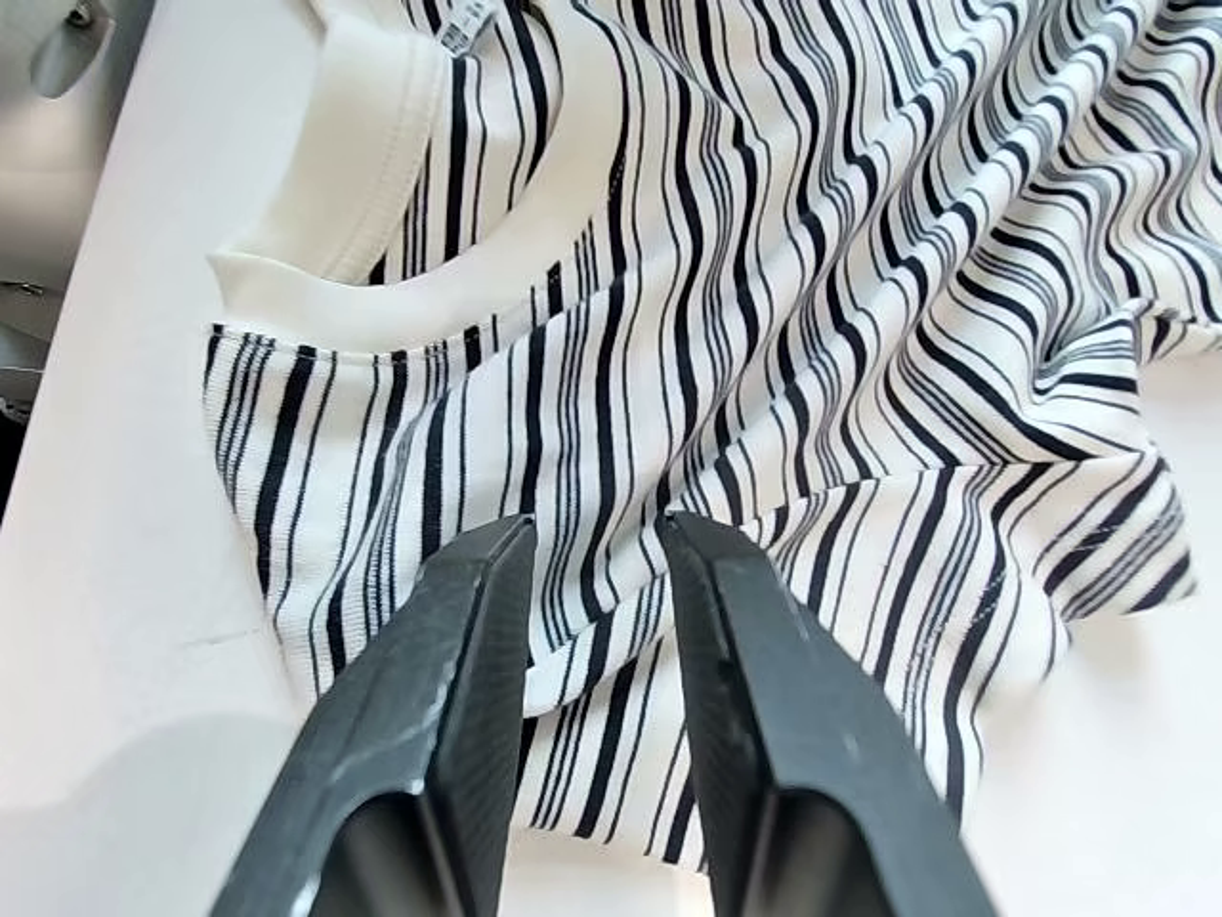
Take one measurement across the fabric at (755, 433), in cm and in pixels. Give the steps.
Actual size ≈ 23.6 cm
Opposite edges: (209, 433), (1146, 433)
Size in pixels = 1146 − 209 = 937 px
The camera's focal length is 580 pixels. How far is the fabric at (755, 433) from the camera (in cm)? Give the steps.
Distance from the camera = focal length × actual size ÷ size in pixels = 580 × 23.6 ÷ 937 = 14.6 cm
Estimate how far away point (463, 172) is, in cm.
14.6
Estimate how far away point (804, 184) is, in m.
0.163
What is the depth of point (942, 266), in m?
0.166
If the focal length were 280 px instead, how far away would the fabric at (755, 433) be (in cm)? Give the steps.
Distance from the camera = focal length × actual size ÷ size in pixels = 280 × 23.6 ÷ 937 = 7.1 cm
